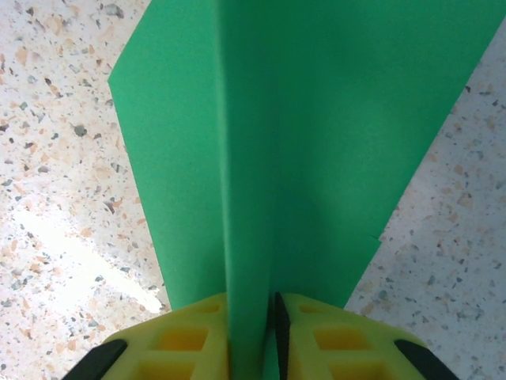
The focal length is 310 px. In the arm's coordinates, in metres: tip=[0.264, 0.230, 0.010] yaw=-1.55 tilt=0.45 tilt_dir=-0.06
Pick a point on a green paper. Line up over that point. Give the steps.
Green paper: pixel (280, 122)
Where the gripper would land: (258, 308)
Error right in the image ≈ 0.007 m
Error up in the image ≈ 0.056 m
Image right, in the arm's axes = (cos(yaw), sin(yaw)) = (cos(-1.55), sin(-1.55)) = (0.021, -1.000)
Image up, in the arm's axes = (-sin(yaw), cos(yaw)) = (1.000, 0.021)
Move = error right × image right + error up × image up = 0.007 × (0.021, -1.000) + 0.056 × (1.000, 0.021) = (0.056, -0.006) m
Target = tip + move = (0.264, 0.230) + (0.056, -0.006) = (0.320, 0.224) m
Length of the move = √(0.056² + (-0.006)²) = 0.056 m
Already lined up (within 0.02 m)? 0.056 ≥ 0.02, so no
